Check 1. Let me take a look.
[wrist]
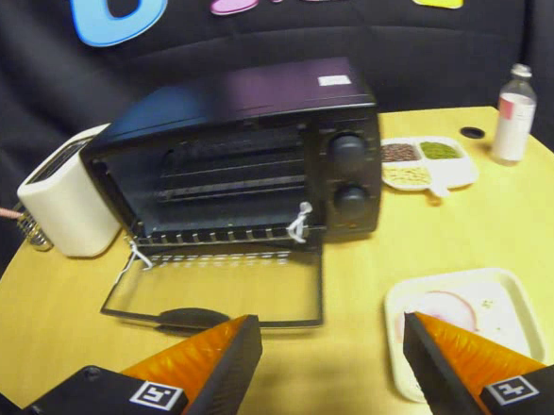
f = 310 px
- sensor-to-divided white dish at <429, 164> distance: 45.0 centimeters
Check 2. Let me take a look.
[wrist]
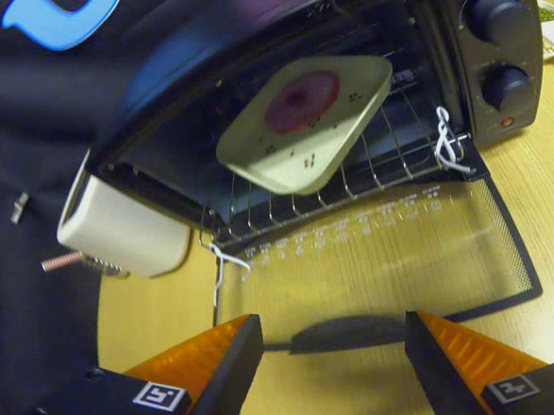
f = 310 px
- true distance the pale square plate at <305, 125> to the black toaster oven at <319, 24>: 13.0 centimeters
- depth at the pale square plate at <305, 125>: 24.4 centimeters
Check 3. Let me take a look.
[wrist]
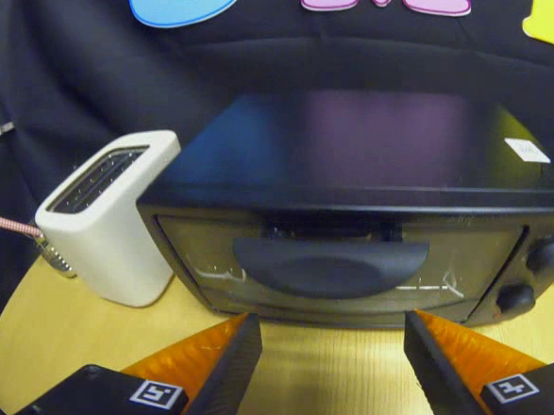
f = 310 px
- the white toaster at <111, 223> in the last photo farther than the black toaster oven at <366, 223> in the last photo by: 10.3 centimeters
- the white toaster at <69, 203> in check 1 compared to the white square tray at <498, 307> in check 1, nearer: The white square tray
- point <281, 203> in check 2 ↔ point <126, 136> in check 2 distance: 14.6 centimeters
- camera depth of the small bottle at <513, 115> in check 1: 35.4 centimeters
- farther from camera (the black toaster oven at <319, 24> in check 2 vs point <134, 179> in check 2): Point <134, 179> in check 2
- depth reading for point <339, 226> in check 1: 35.3 centimeters
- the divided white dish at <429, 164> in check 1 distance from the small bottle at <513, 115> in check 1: 17.2 centimeters
